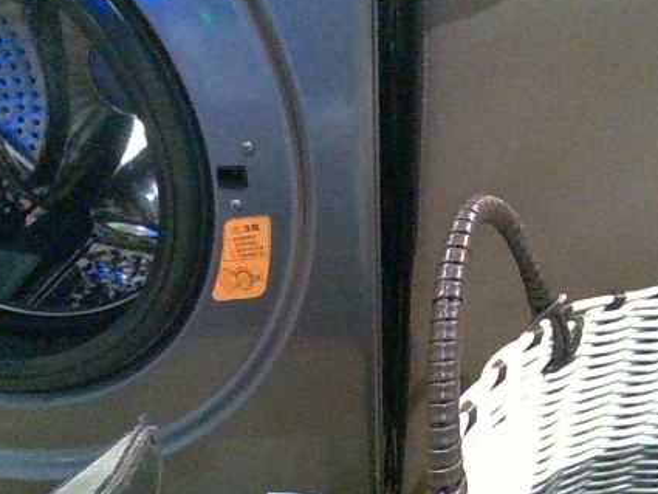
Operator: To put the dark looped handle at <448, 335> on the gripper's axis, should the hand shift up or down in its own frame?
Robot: Down.
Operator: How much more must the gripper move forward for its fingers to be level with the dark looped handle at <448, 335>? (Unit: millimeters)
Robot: Roughly 97 millimeters.
